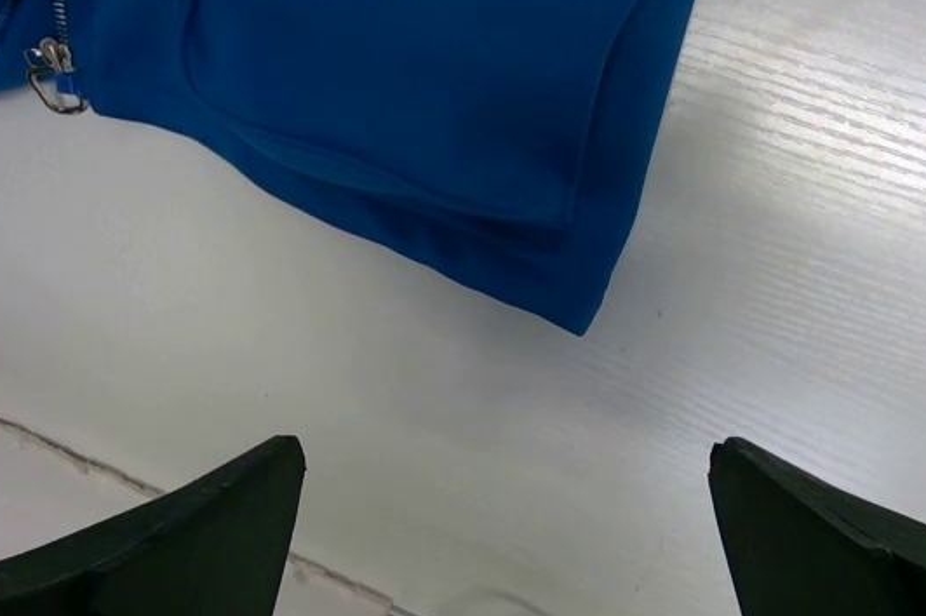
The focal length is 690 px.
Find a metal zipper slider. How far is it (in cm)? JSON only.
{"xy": [49, 72], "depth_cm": 28.5}
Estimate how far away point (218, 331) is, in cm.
31.6
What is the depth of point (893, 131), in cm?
22.4
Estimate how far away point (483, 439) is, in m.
0.30
